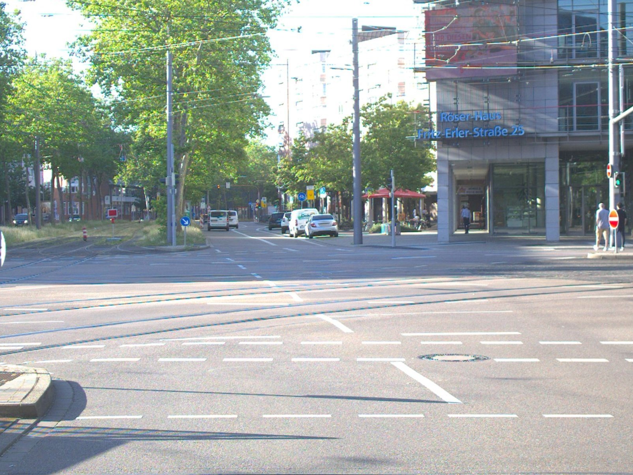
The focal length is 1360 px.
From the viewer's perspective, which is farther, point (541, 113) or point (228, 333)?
point (541, 113)

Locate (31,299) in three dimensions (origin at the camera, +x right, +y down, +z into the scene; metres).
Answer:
(-5.36, 1.16, 25.41)

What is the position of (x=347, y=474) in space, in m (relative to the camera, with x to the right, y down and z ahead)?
(0.19, 1.41, 8.15)

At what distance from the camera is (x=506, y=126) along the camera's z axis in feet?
205

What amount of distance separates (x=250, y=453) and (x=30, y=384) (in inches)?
131

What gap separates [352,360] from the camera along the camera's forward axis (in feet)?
47.0

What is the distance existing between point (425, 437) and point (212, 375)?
395 centimetres

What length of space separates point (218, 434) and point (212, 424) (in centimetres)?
45

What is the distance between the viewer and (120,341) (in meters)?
16.9

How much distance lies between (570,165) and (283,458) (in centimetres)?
5561

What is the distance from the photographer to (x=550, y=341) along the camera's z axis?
53.6 ft

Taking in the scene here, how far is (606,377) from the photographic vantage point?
12.8m

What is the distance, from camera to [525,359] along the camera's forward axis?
1445cm

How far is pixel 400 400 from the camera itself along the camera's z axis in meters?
11.2

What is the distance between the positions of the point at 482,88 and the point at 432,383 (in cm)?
5286

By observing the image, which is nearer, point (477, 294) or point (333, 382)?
point (333, 382)

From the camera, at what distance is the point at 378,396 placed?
11613 millimetres

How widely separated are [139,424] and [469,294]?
15986mm

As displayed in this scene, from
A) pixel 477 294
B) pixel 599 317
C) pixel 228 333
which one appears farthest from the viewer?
pixel 477 294

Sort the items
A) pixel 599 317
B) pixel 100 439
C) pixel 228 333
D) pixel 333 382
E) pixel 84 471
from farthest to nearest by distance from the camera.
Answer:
pixel 599 317 → pixel 228 333 → pixel 333 382 → pixel 100 439 → pixel 84 471

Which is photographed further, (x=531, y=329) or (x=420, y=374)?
(x=531, y=329)

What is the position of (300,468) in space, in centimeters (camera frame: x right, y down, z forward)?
(-10, 139, 826)

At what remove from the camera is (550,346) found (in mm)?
15881
